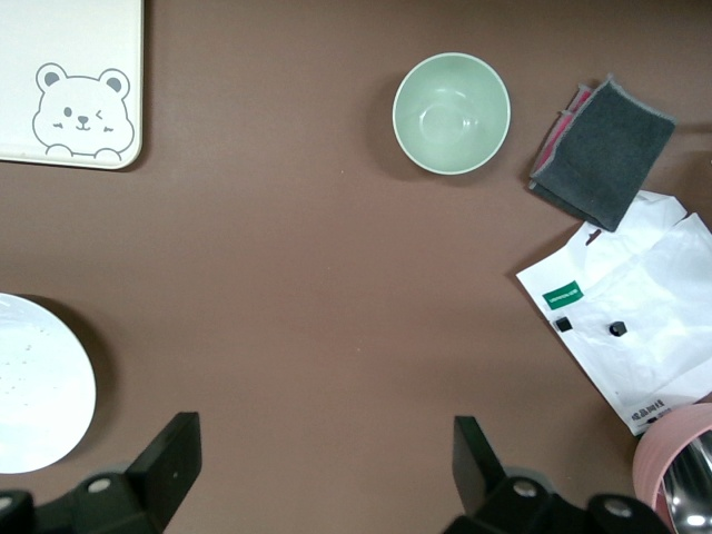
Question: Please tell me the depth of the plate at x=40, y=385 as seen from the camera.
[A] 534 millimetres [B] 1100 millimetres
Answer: A

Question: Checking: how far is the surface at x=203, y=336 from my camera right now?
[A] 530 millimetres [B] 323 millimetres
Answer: A

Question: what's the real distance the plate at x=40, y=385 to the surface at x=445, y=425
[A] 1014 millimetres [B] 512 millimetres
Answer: B

